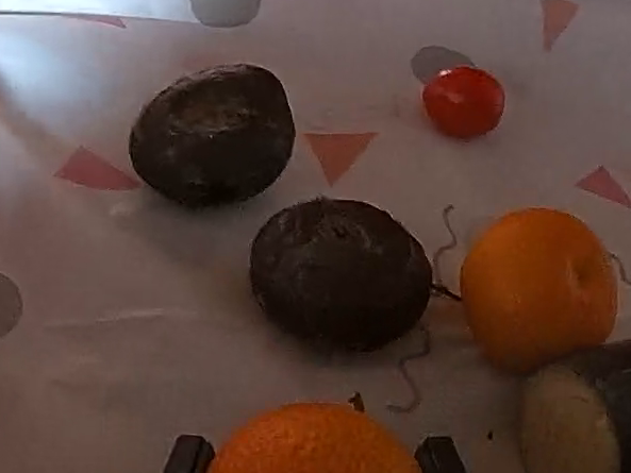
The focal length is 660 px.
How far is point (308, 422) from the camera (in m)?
0.100
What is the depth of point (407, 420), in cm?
14.2
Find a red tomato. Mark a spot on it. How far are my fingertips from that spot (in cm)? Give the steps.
Where the fingertips would meet: at (309, 452), depth ~ 13.1 cm
Red tomato: at (466, 100), depth ~ 22.7 cm
Forward = object depth - fingertip depth = 22.7 - 13.1 = 9.6 cm
Right of the fingertips ~ 5.7 cm
Down from the fingertips ~ -10.1 cm
Total distance = sqrt(forward**2 + right**2 + down**2) = sqrt(9.6**2 + 5.7**2 + (-10.1)**2) = 15.1 cm
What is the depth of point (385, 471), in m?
0.098
